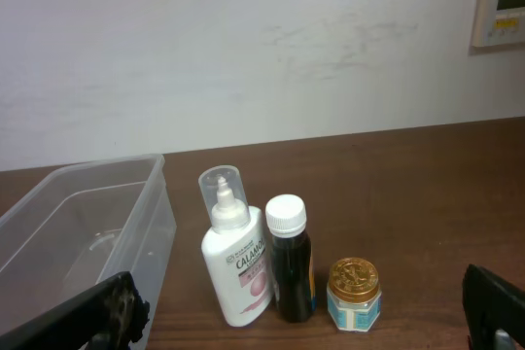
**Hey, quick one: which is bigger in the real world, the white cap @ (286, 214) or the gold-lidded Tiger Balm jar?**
The gold-lidded Tiger Balm jar.

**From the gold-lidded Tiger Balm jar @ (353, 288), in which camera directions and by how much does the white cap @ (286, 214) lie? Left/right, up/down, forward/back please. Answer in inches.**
Left 2.0 inches, up 2.3 inches, back 0.4 inches.

